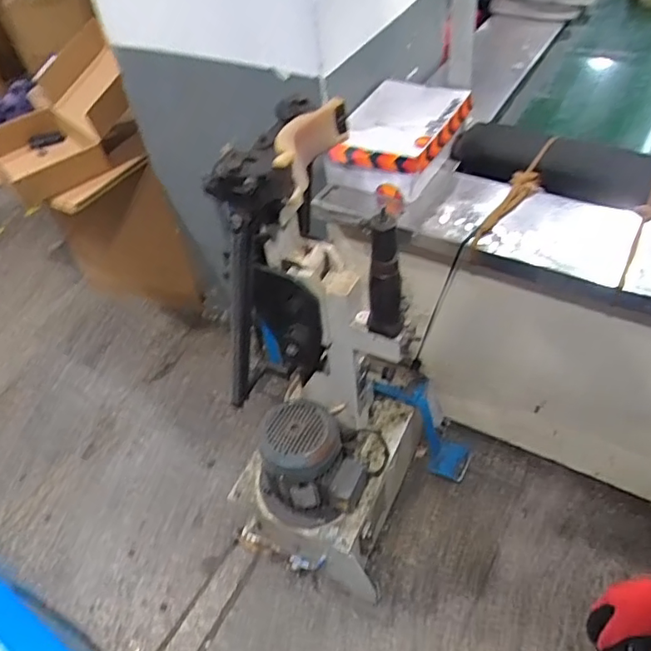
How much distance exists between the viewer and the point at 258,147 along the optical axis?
0.88 meters

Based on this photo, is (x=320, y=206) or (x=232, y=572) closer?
(x=320, y=206)

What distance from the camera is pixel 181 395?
73.74 inches

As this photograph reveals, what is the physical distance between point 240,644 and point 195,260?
1177 mm

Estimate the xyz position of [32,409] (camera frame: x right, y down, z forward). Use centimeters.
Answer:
(-95.8, 27.7, 185.7)

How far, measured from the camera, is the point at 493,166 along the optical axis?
1278 millimetres

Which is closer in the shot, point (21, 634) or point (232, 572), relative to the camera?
point (21, 634)

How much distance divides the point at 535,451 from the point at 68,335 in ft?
5.53

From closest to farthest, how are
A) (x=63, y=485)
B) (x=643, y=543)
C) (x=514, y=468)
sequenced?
(x=643, y=543) → (x=514, y=468) → (x=63, y=485)

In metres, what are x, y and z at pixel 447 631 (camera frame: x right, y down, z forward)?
(0.284, 0.712, 1.321)

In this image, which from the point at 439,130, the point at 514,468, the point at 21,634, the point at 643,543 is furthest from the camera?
the point at 514,468

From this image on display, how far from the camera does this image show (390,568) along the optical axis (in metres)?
1.42

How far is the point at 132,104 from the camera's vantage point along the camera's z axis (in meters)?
1.49

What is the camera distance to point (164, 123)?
1.49 meters

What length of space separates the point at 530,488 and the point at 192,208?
4.142ft

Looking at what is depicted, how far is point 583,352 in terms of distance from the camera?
121.6 cm

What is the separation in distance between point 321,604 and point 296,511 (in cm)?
28.6

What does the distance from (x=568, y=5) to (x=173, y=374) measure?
160.8 centimetres

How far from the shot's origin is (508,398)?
1457mm

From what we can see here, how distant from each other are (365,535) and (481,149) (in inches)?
35.37

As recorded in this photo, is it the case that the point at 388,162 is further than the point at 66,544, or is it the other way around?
the point at 66,544

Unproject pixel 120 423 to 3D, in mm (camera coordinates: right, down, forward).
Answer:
(-647, 309, 1789)

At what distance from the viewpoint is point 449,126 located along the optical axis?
45.79 inches
